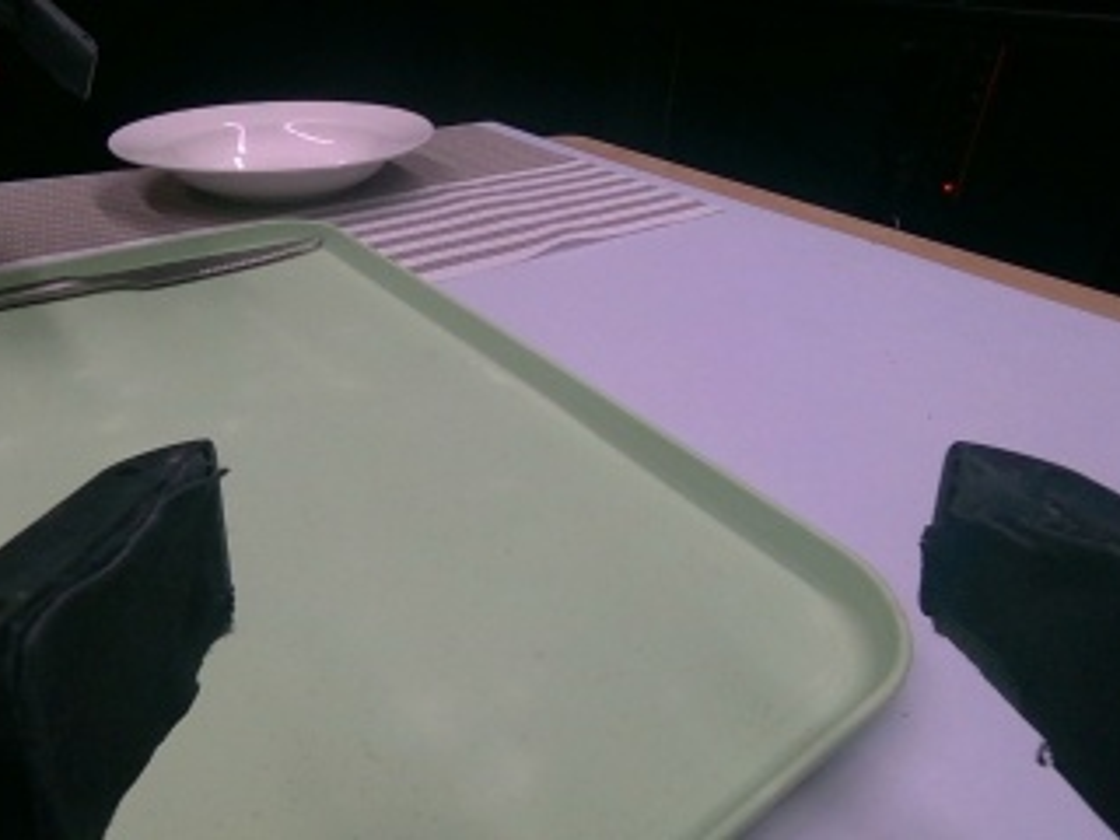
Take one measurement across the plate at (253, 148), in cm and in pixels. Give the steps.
Real size: about 18.9 cm
Edge pixels: (113, 152), (407, 152)
Apparent size = 407 - 113 = 294 px
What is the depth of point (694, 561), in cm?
21.4
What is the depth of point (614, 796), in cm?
15.5
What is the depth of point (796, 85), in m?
1.519
